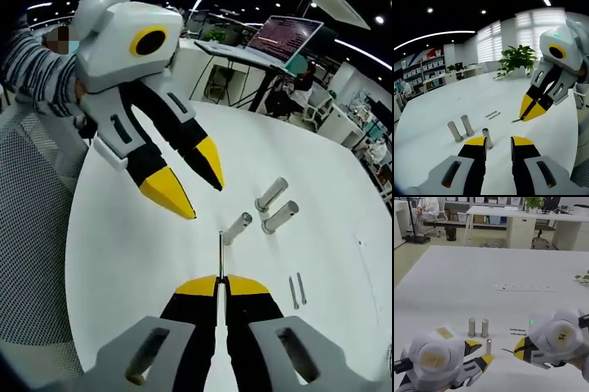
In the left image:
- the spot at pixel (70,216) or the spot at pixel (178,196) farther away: the spot at pixel (70,216)
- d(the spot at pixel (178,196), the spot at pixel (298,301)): 23 cm
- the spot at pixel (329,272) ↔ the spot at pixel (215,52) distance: 56 cm
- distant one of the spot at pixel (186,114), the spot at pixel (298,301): the spot at pixel (298,301)
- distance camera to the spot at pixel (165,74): 13 cm
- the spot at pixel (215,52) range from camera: 33 cm
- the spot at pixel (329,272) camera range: 22 cm
